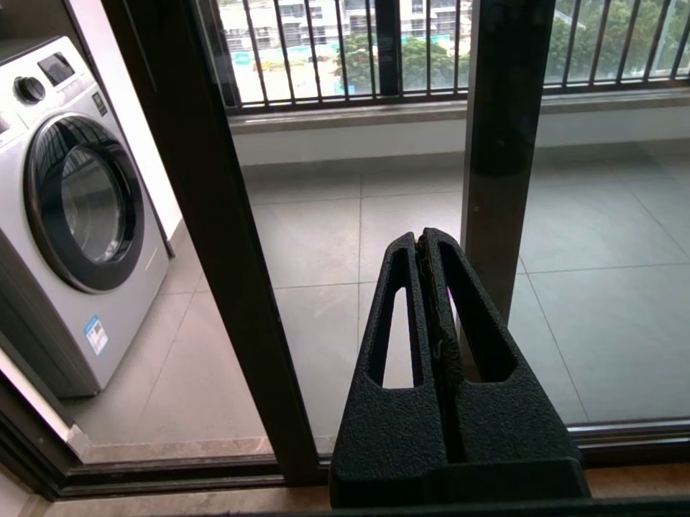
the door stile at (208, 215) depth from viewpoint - 64 cm.
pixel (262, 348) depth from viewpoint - 81 cm.
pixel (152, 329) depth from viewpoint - 159 cm.
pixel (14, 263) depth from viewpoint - 112 cm.
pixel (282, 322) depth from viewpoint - 79 cm.
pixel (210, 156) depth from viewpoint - 58 cm.
